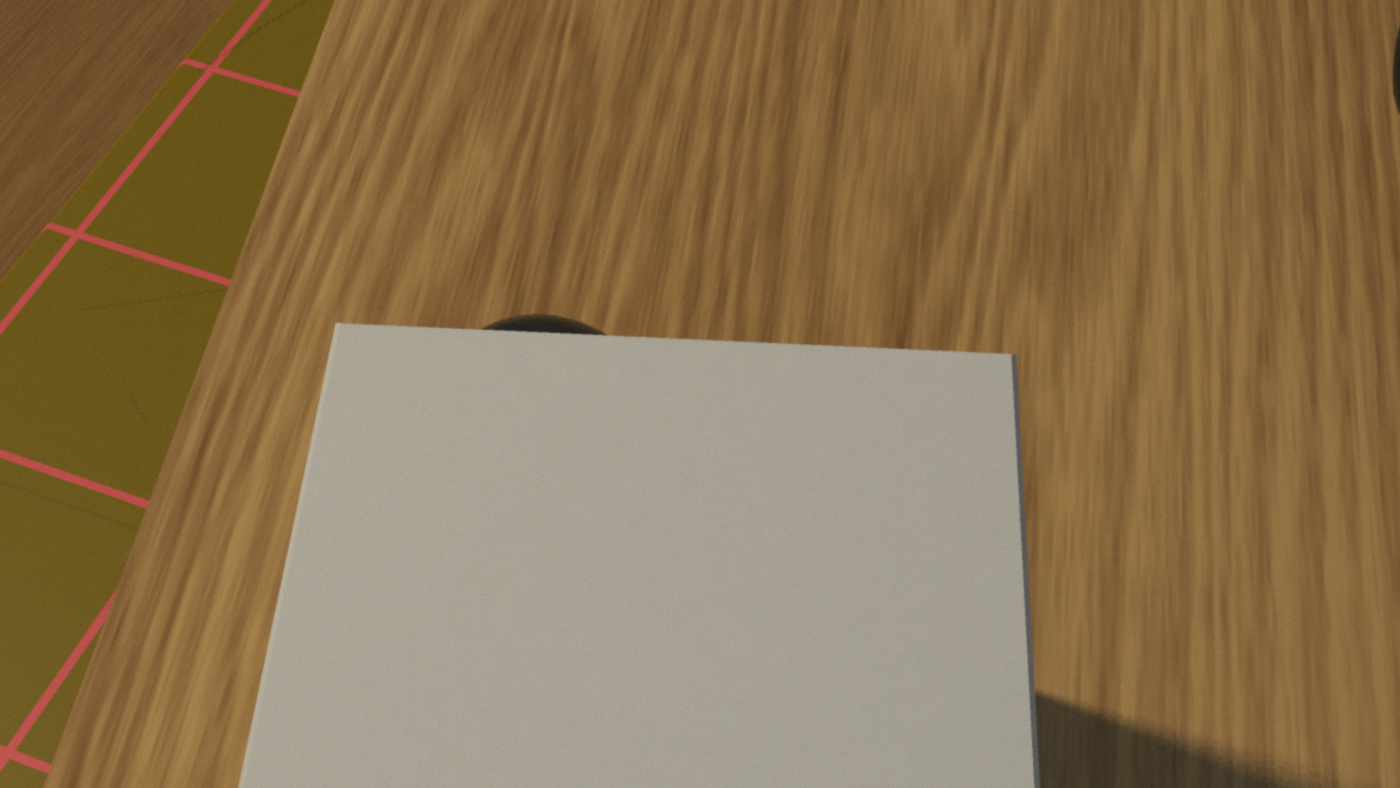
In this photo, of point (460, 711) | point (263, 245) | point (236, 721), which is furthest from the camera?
point (263, 245)

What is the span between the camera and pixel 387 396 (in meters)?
0.29

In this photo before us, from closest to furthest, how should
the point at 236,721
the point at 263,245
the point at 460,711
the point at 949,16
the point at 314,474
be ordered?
1. the point at 460,711
2. the point at 314,474
3. the point at 236,721
4. the point at 263,245
5. the point at 949,16

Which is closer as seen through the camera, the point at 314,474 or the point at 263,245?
the point at 314,474

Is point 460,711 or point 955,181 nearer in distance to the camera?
point 460,711

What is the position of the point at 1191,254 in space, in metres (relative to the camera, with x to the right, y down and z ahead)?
(0.093, -0.026, 0.421)

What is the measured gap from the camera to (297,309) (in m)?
0.41

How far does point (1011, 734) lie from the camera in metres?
0.26

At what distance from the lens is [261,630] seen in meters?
0.36

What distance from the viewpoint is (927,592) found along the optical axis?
0.28 meters

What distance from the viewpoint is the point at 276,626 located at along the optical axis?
0.27 metres

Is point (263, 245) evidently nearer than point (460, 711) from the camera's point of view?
No

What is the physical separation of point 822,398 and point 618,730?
5.7 centimetres

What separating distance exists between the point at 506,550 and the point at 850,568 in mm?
43

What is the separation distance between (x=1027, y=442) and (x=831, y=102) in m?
0.09

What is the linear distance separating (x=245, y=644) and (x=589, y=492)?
0.10 m

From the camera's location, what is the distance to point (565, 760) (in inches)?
10.23

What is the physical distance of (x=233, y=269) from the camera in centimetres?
41.7

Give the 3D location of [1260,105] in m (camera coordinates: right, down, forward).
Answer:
(0.113, -0.058, 0.448)

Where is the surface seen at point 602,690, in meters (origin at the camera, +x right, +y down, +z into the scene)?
(-0.012, 0.035, 0.266)

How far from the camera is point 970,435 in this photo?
0.29 metres

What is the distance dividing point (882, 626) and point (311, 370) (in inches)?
6.31
